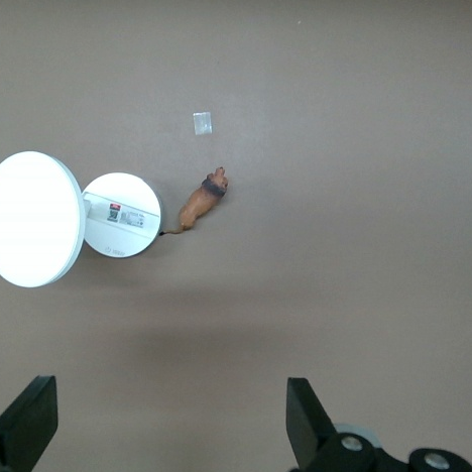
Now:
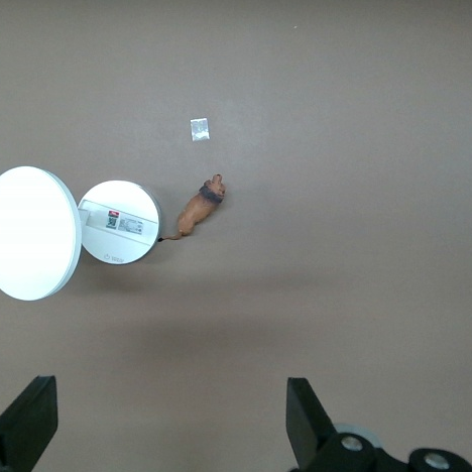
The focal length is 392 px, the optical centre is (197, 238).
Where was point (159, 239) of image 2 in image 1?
[161, 233]
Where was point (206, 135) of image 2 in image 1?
[209, 129]
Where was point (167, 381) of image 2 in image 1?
[167, 377]
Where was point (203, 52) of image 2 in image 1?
[207, 47]
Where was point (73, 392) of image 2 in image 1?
[71, 388]
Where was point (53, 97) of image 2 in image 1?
[56, 89]
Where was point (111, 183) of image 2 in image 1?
[113, 175]
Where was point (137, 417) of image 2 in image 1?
[136, 413]
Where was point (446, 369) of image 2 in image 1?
[447, 368]
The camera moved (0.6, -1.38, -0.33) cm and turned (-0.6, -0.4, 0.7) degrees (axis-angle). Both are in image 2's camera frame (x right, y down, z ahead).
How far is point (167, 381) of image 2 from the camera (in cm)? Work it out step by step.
Match in image 1: (167, 377)
Lens distortion: small
Without the rotation = (167, 377) rotated by (0.6, 0.4, -0.7) degrees = (172, 373)
Shift in y = 373 − 381 = -8 px, too small to triangulate
Depth ≈ 60.3 cm
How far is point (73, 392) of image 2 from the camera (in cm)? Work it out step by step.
Match in image 1: (71, 388)
Lens distortion: small
Without the rotation = (71, 388) rotated by (0.6, 0.4, -0.7) degrees = (76, 384)
Shift in y = 384 − 392 = -8 px, too small to triangulate
Depth ≈ 61.0 cm
